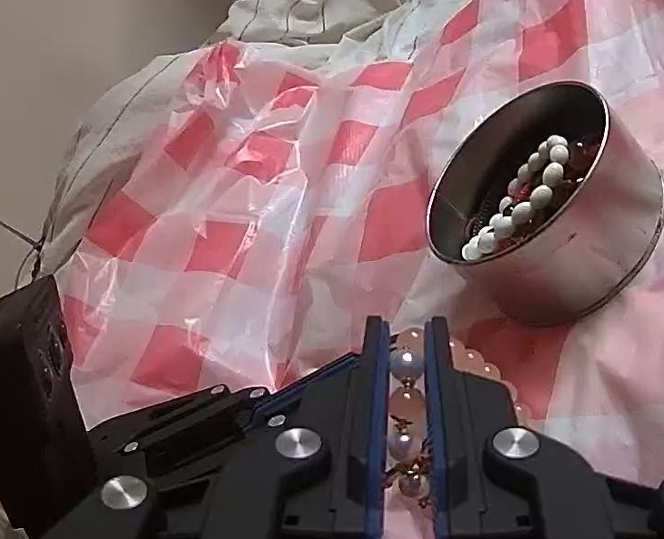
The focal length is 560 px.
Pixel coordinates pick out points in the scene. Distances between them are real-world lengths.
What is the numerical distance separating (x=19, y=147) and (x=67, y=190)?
11.42 inches

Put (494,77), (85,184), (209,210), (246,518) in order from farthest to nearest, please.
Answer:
(85,184) → (209,210) → (494,77) → (246,518)

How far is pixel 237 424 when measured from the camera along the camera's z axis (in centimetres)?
23.1

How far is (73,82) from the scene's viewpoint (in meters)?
0.810

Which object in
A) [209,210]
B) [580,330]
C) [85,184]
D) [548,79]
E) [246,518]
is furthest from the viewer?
[85,184]

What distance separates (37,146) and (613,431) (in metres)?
0.870

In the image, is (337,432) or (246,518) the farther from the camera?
(337,432)

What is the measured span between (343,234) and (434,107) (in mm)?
112

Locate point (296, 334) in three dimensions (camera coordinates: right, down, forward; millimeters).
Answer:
(-25, 46, 399)

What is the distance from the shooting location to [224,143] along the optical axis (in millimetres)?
540

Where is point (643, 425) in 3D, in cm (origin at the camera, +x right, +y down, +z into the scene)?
(9.6, 5.3, 15.3)

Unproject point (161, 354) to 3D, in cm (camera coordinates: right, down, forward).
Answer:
(-13.7, 6.9, 43.3)

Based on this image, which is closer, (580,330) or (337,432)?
(337,432)

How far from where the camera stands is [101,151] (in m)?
0.566

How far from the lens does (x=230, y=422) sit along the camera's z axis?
23.3cm

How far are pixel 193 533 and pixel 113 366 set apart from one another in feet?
1.306

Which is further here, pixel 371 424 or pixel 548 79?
pixel 548 79

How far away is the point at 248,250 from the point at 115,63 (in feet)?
1.869

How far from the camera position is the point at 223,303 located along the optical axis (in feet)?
1.483

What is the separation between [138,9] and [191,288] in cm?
64.8

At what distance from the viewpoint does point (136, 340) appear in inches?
17.47

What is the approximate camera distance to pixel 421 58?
501 mm

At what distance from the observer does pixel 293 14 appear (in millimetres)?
692
